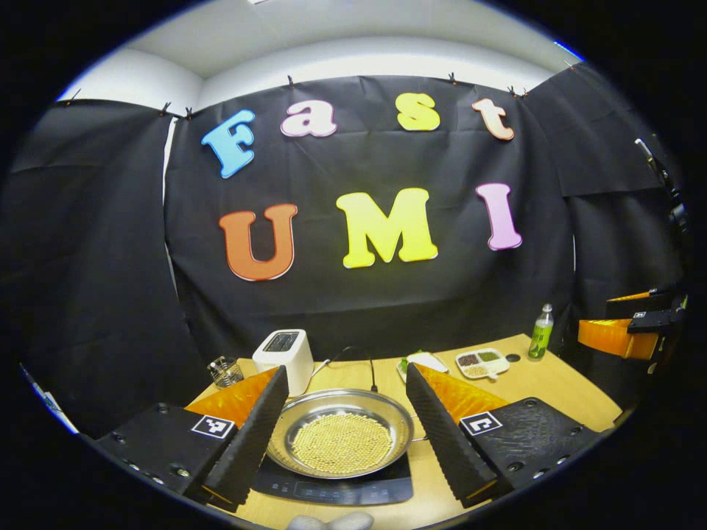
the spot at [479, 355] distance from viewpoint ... 0.59 meters
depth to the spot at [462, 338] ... 0.79 meters
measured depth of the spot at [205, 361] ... 0.76 meters
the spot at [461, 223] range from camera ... 0.77 meters
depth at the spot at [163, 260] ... 0.66 meters
